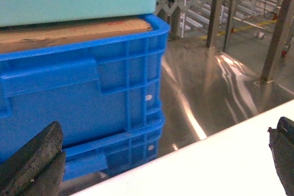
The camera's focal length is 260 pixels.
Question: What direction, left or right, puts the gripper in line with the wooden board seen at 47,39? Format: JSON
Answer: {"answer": "left"}

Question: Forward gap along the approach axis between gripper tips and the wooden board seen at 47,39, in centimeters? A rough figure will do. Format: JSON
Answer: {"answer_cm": 24}

